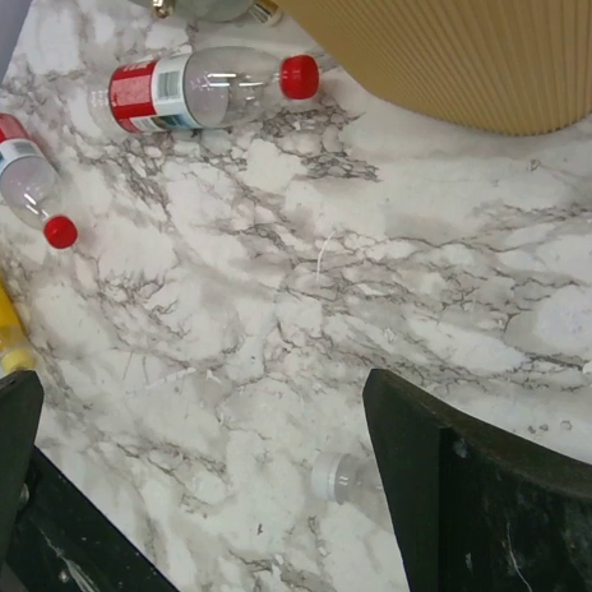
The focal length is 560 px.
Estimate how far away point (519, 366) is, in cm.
34.8
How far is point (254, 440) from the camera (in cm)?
44.7
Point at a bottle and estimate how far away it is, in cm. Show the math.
Location: (207, 88)
Endpoints: (200, 51), (206, 127)
Apparent size = √((206 − 200)² + (127 − 51)²) = 76 px
Real size ≈ 6.0 cm
Depth = focal length × real size ÷ apparent size = 560 × 6.0 ÷ 76 = 44.2 cm
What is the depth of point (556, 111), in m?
0.32
